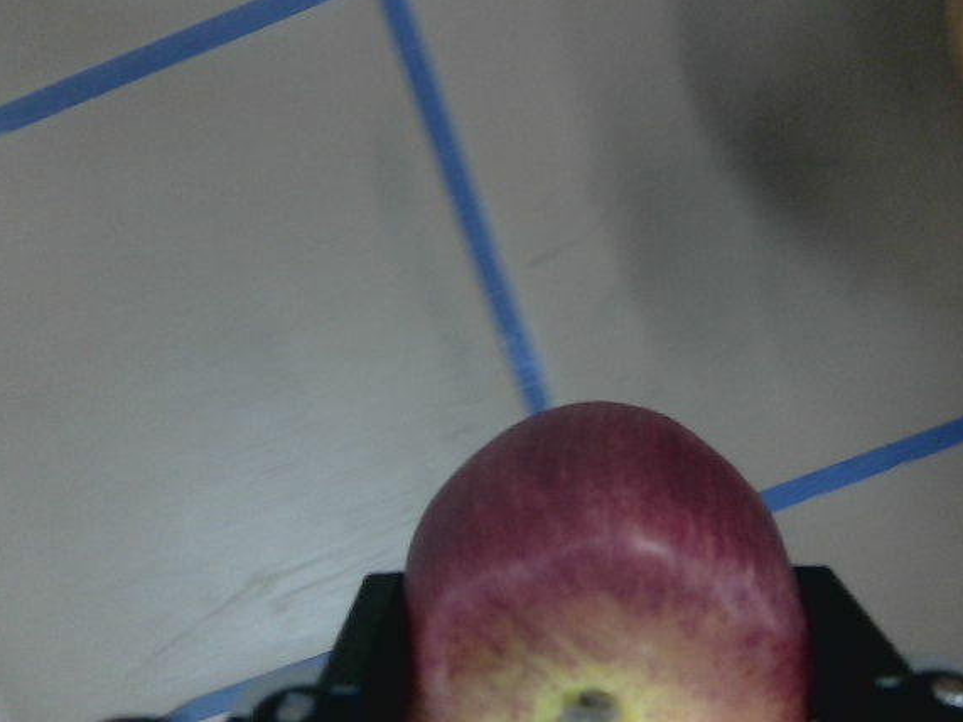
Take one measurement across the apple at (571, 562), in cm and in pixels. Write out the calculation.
Actual size ≈ 6.4 cm
Edges: (407, 562), (788, 562)
Size in the image = 788 - 407 = 381 px
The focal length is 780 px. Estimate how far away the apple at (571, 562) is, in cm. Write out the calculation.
Depth = focal length × actual size / size in the image = 780 × 6.4 / 381 = 13.1 cm
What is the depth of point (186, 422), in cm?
29.9
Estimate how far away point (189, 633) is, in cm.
31.0
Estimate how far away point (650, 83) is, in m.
0.28
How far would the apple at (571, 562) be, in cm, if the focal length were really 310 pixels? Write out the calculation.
Depth = focal length × actual size / size in the image = 310 × 6.4 / 381 = 5.2 cm
